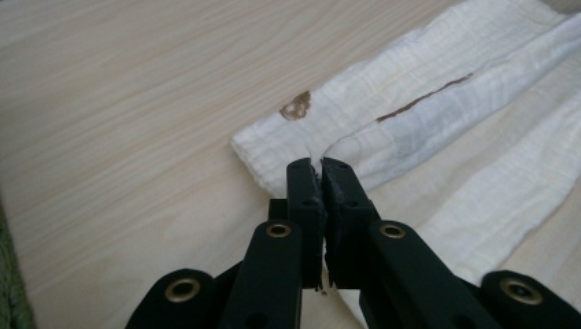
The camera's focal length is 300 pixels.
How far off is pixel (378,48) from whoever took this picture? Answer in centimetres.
24.9
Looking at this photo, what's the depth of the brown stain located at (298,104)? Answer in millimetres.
198
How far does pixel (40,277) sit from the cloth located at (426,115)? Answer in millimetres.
240
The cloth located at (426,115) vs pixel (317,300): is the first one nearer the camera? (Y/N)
N.
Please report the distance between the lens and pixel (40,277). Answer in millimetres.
156
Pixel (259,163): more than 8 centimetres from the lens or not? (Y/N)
Y.
